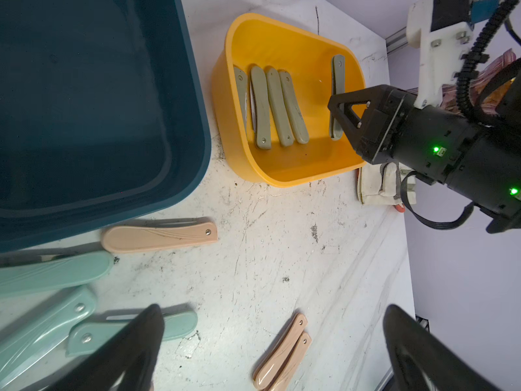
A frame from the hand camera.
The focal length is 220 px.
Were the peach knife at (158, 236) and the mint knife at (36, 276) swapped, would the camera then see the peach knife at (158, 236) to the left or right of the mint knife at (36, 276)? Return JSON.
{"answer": "left"}
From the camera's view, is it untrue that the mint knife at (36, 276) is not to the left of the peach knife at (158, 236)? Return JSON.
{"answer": "yes"}
